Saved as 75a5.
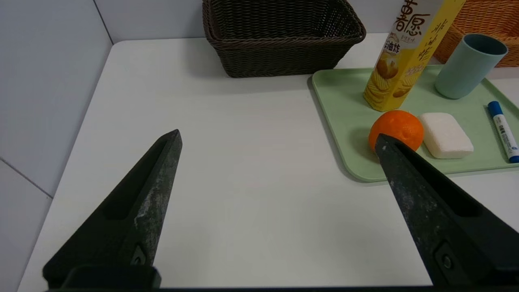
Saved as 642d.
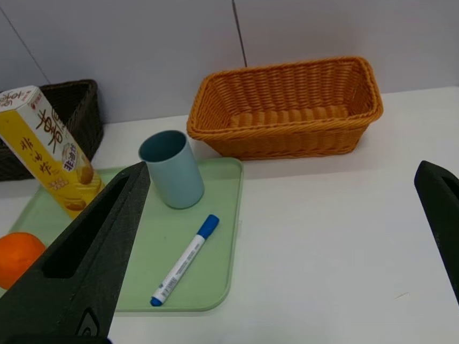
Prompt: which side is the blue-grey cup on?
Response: left

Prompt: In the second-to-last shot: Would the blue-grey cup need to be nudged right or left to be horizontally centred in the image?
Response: left

